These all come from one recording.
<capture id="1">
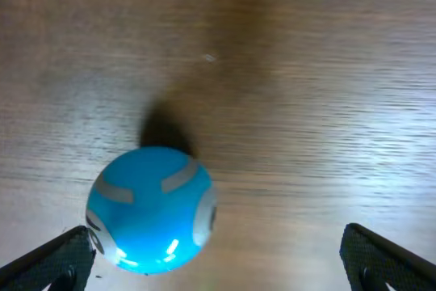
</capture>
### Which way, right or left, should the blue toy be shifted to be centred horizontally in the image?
Right

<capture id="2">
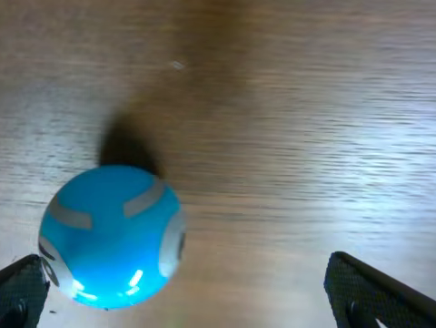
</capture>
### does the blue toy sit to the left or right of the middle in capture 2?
Left

